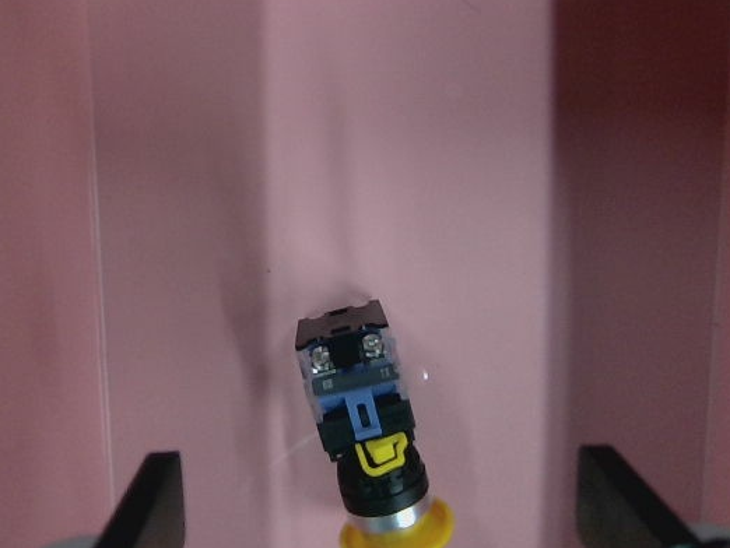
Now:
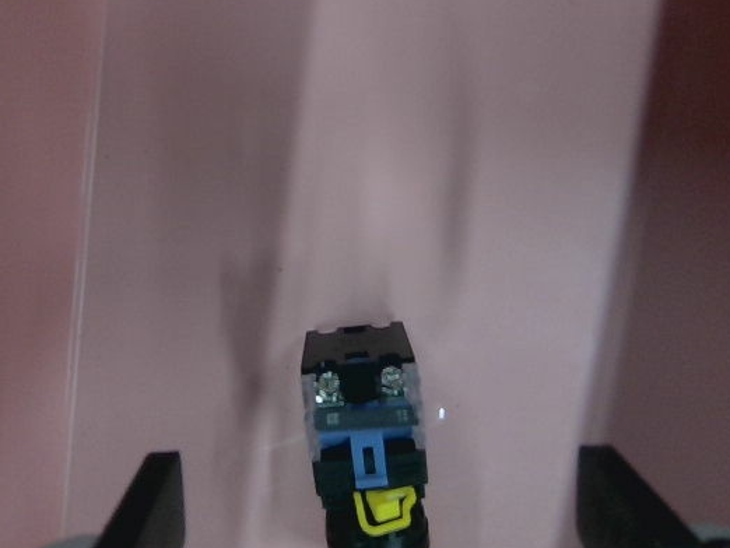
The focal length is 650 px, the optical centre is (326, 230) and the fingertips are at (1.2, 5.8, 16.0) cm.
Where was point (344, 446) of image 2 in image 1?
[341, 407]
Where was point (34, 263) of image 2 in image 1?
[59, 295]
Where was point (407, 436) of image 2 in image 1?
[393, 391]
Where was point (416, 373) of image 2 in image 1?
[391, 336]
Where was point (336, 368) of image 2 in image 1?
[324, 342]
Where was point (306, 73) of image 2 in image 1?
[266, 103]
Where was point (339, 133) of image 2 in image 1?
[300, 149]
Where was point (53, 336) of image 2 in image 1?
[83, 355]
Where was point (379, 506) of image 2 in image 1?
[376, 451]
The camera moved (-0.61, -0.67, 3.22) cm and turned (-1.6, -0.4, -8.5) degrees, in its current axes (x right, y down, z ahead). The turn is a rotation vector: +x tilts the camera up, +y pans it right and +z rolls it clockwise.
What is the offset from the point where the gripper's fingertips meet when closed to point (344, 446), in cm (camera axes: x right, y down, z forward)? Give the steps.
In image 1: (341, 407)
Lens distortion: small
With the camera's turn undone = (341, 407) rotated by (1.6, 0.4, 8.5) degrees = (321, 388)
Shift in y = 388 − 446 = -58 px
Pixels from centre = 388 − 230 = 158 px
Depth = (focal length × move down − pixels from centre × move ahead) ÷ shift = (650 × (-0.67) − 158 × 3.22) ÷ (-58) = (-435.5 − 508.76) ÷ (-58) = -944.26 ÷ (-58) = 16.3 cm
Right of the camera = (x − centre x) × depth ÷ focal length = (344 − 326) × 16.3 ÷ 650 = 0.5 cm
Down from the camera = (y − centre y) × depth ÷ focal length = (446 − 230) × 16.3 ÷ 650 = 5.4 cm
Offset = (right, down, depth) − fingertips = (0.5, 5.4, 16.3) − (1.2, 5.8, 16.0) = (-0.7, -0.4, 0.3) cm
Between the fingers? yes
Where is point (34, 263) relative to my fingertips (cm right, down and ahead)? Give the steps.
In image 1: (59, 295)
Lens distortion: small
With the camera's turn undone = (59, 295) rotated by (1.6, 0.4, 8.5) degrees = (59, 237)
Shift in y = 237 − 263 = -26 px
Pixels from centre = 237 − 230 = 7 px
Depth = (focal length × move down − pixels from centre × move ahead) ÷ shift = (650 × (-0.67) − 7 × 3.22) ÷ (-26) = (-435.5 − 22.54) ÷ (-26) = -458.04 ÷ (-26) = 17.6 cm
Right of the camera = (x − centre x) × depth ÷ focal length = (34 − 326) × 17.6 ÷ 650 = -7.9 cm
Down from the camera = (y − centre y) × depth ÷ focal length = (263 − 230) × 17.6 ÷ 650 = 0.9 cm
Offset = (right, down, depth) − fingertips = (-7.9, 0.9, 17.6) − (1.2, 5.8, 16.0) = (-9.1, -4.9, 1.6) cm
Between the fingers? no
